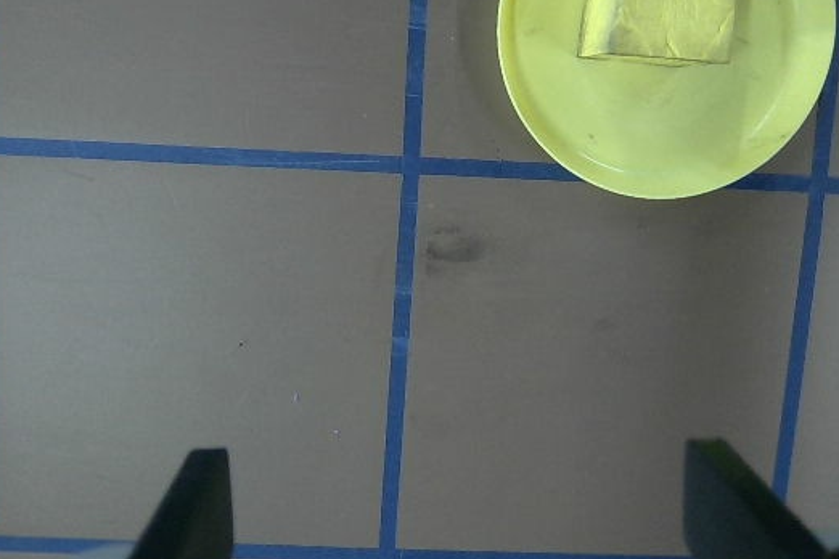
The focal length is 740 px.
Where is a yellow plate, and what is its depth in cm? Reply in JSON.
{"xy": [640, 129], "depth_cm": 42.2}
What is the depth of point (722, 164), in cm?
41.8
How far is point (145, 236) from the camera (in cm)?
42.2
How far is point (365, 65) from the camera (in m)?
0.415
